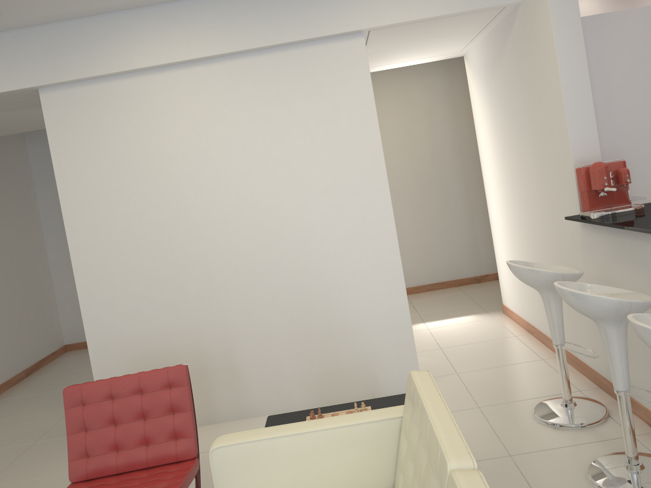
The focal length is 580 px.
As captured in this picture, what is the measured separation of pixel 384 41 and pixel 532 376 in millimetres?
2880

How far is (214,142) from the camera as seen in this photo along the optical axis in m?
4.35

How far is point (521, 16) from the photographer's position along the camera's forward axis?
165 inches

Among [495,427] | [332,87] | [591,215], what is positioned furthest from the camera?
[332,87]

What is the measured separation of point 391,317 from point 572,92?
2.05 metres

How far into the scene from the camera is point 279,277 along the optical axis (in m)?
4.46

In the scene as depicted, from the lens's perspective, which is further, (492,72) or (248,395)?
(492,72)

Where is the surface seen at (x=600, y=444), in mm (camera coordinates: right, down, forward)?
(1537, 1118, 3311)

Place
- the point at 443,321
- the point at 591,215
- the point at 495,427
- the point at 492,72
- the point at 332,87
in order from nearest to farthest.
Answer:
the point at 591,215
the point at 495,427
the point at 332,87
the point at 492,72
the point at 443,321

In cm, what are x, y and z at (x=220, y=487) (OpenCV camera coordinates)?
(-42, 97, 238)

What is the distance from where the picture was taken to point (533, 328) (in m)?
5.28

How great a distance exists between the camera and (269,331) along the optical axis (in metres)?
4.50

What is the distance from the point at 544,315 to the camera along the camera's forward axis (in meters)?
4.96

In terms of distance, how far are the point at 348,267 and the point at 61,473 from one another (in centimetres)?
249

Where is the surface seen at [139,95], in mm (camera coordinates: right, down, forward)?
(-1404, -1119, 4318)

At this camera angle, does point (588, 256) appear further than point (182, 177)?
No

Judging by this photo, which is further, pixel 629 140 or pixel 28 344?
pixel 28 344

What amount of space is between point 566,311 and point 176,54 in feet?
11.5

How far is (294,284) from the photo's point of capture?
446 centimetres

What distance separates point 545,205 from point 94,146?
11.4ft

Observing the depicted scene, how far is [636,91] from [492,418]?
2.41m

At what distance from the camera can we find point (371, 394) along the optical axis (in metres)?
4.55

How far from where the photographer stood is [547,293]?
11.8 feet
